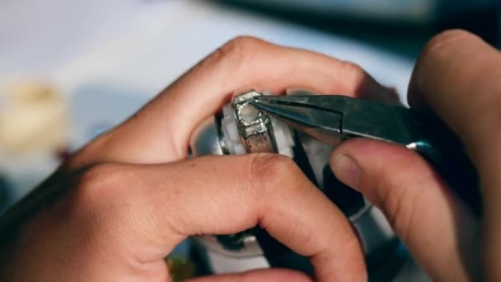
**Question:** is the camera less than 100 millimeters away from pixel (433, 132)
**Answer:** no

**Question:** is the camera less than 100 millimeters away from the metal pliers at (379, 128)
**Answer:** no

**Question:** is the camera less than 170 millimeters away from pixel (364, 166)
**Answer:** no

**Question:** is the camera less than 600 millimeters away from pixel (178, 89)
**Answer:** yes

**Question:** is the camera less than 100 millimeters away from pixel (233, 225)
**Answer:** no

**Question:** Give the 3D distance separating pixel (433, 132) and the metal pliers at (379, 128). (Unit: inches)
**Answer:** 0.6 inches

